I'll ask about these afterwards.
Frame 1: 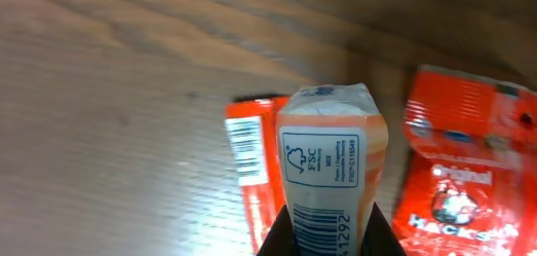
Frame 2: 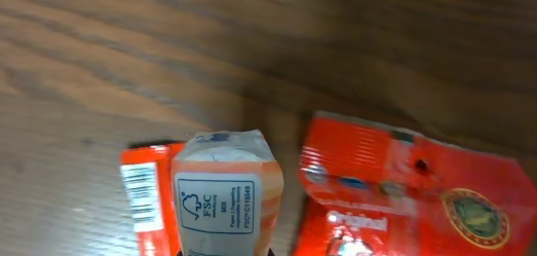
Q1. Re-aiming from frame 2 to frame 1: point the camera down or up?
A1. down

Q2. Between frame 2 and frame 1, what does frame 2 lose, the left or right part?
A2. left

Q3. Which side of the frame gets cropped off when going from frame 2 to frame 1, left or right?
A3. right

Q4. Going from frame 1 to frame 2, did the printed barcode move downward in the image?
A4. yes

